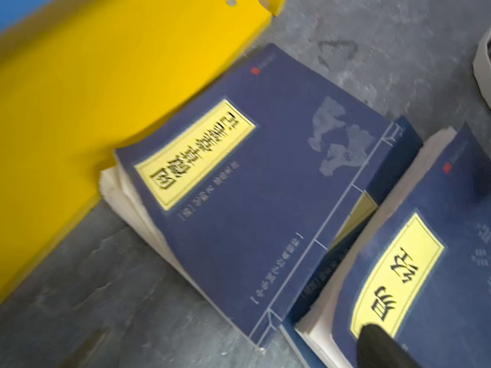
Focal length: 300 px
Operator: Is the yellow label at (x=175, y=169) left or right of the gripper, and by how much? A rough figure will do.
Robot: 3 cm to the left.
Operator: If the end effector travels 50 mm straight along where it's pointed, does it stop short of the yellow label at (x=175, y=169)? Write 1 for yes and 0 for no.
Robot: 1
